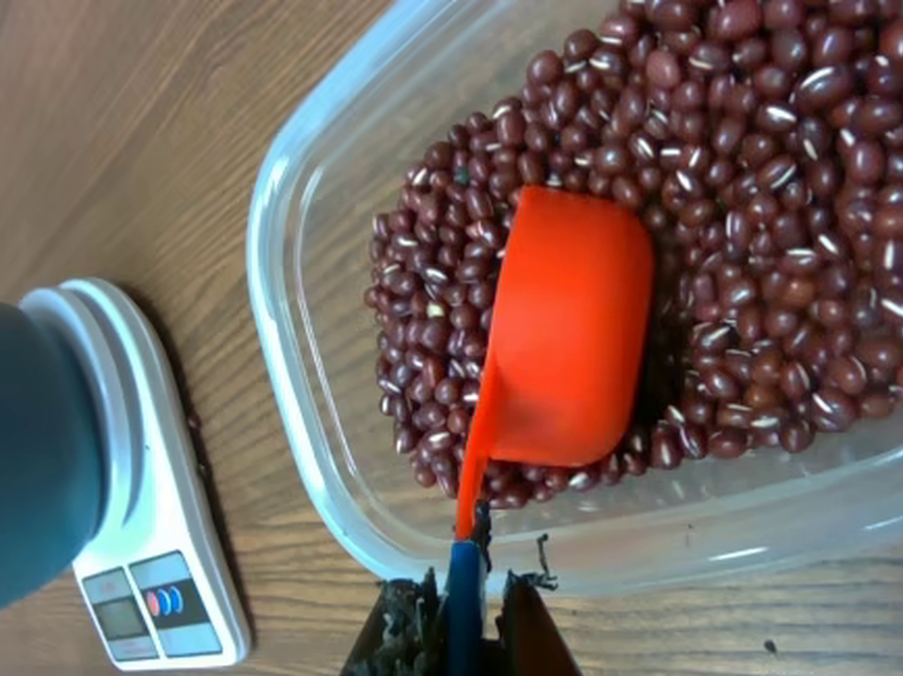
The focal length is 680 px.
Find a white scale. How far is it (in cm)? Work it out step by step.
Pixel: (148, 568)
Edges: (66, 283), (181, 667)
Span in the image = sqrt((181 - 66)**2 + (667 - 283)**2) = 401 px
True span ~ 21.3 cm
Depth = focal length * true span / span in the image = 680 * 21.3 / 401 = 36.1 cm
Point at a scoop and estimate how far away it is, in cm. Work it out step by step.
Pixel: (560, 371)
Edges: (485, 360), (636, 390)
Span in the image = sqrt((636 - 485)**2 + (390 - 360)**2) = 154 px
True span ~ 3.0 cm
Depth = focal length * true span / span in the image = 680 * 3.0 / 154 = 13.2 cm
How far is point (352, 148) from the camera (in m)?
0.16
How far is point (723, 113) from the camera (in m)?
0.12
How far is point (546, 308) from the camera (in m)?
0.13
